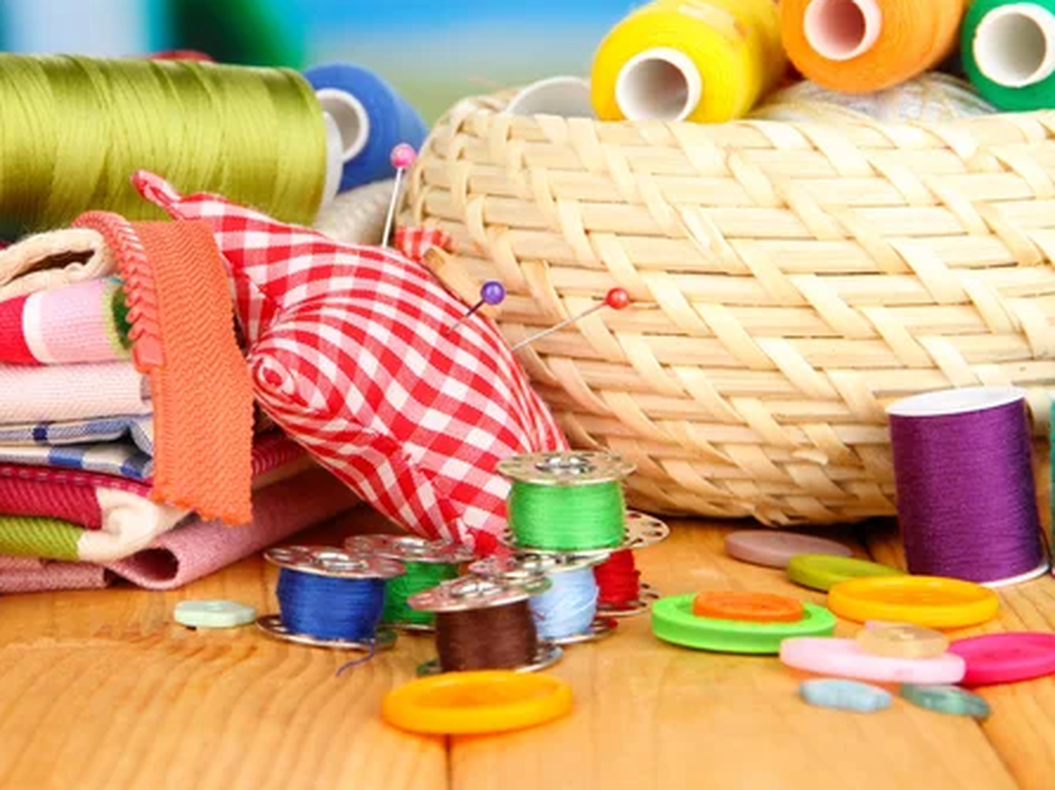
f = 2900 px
Estimate how far from the lens the yellow thread spool at (691, 55) is. I need it in cm. Digits only.
46.0
How far is the surface at (675, 370) from me, looking through this camera in cm? Digits only.
42.2
How much distance separates the camera from the spool of thread at (112, 136) in cm? Digits only.
46.2
For this photo, is the surface at (552, 176) or the thread bobbin at (483, 601) closer to the camera?
thread bobbin at (483, 601)
Tell me the distance from the viewpoint to the surface at (637, 143). I need it in cm. Digits only.
42.8
